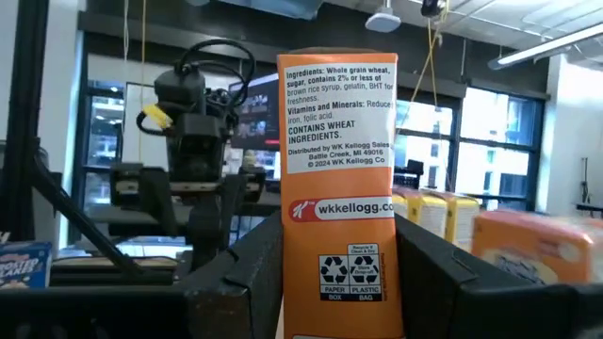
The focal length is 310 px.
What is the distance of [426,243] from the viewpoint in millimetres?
77

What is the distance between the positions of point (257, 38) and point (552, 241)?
369.7 cm

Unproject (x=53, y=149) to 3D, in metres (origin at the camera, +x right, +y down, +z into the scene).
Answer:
(-2.535, -0.203, 3.018)

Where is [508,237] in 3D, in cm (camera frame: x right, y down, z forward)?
(13.7, 4.7, 20.7)

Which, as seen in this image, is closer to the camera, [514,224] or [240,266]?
[240,266]

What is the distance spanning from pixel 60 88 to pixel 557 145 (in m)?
5.967

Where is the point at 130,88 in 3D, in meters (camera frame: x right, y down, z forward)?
(-1.916, -0.886, 3.291)

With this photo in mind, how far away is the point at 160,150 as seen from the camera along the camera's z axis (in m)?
3.301

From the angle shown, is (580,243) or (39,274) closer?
(580,243)

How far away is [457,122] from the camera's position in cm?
404.9

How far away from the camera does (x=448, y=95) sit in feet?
13.107

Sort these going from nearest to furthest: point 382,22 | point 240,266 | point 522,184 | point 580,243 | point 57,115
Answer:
1. point 240,266
2. point 580,243
3. point 382,22
4. point 57,115
5. point 522,184

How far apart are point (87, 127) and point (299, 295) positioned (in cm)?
398.0

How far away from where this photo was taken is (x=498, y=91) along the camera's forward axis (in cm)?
413.4

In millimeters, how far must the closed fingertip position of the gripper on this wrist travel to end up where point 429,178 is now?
4187

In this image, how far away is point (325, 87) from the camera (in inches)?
3.59

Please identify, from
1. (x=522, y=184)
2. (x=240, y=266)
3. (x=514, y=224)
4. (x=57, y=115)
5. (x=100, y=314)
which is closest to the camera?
(x=100, y=314)

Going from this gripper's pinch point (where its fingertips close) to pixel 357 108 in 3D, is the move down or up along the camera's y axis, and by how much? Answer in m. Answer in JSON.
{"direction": "up", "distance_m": 0.036}

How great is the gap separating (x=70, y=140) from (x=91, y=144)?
0.193 metres

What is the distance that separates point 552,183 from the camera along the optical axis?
13.367ft

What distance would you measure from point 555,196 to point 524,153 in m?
0.673

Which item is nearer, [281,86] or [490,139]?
[281,86]

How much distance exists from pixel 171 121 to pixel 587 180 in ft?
17.570

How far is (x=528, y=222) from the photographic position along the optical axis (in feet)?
0.654

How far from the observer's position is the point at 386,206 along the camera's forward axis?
0.280 feet

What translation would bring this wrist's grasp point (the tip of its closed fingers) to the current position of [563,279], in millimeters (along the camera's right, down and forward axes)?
(137, 45, 65)

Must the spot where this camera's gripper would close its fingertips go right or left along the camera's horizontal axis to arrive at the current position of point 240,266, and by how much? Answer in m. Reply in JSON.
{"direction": "left", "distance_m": 0.025}
